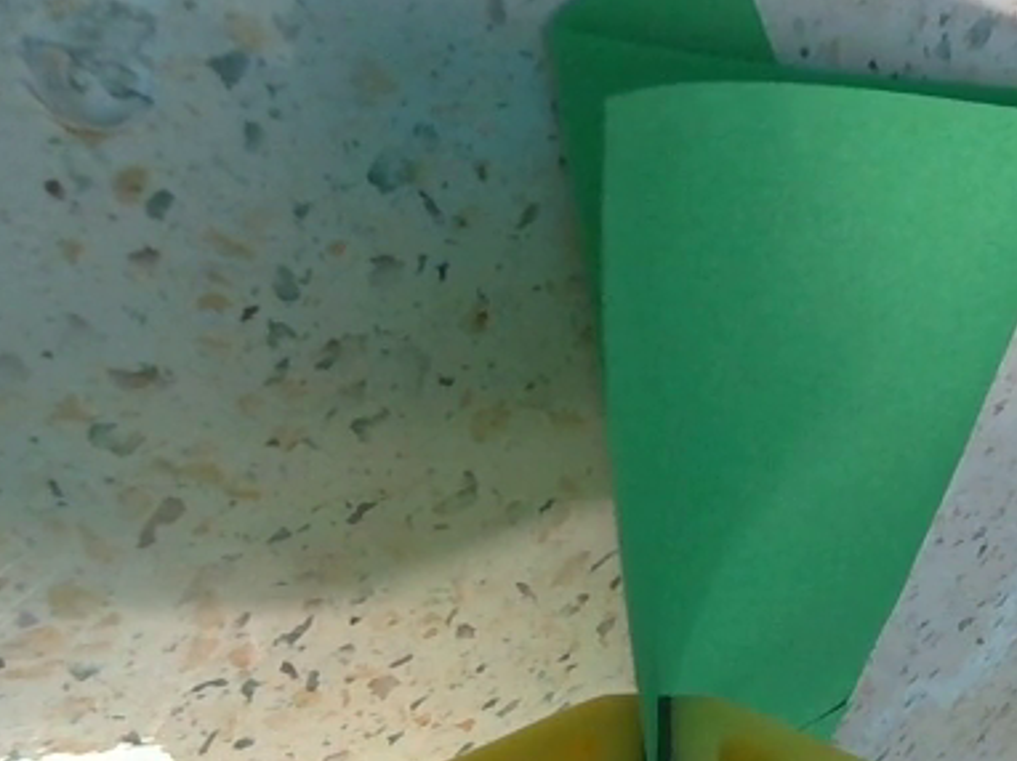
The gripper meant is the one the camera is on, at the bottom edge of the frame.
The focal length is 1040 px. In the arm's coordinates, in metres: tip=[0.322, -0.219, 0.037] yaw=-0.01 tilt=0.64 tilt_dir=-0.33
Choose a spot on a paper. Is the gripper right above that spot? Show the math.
Paper: pixel (805, 347)
Going straight down, the gripper lands at: (513, 565)
Gap right in the image ≈ 0.035 m
Gap up in the image ≈ 0.016 m
Image right, in the arm's axes = (cos(yaw), sin(yaw)) = (cos(-0.01), sin(-0.01)) = (1.000, -0.010)
Image up, in the arm's axes = (-sin(yaw), cos(yaw)) = (0.010, 1.000)
Move = gap right × image right + gap up × image up = 0.035 × (1.000, -0.010) + 0.016 × (0.010, 1.000) = (0.035, 0.016) m
New position = tip + move = (0.322, -0.219) + (0.035, 0.016) = (0.357, -0.203) m
Length of the move = √(0.035² + 0.016²) = 0.038 m
Lined up (within 0.02 m)? 0.038 ≥ 0.02, so no
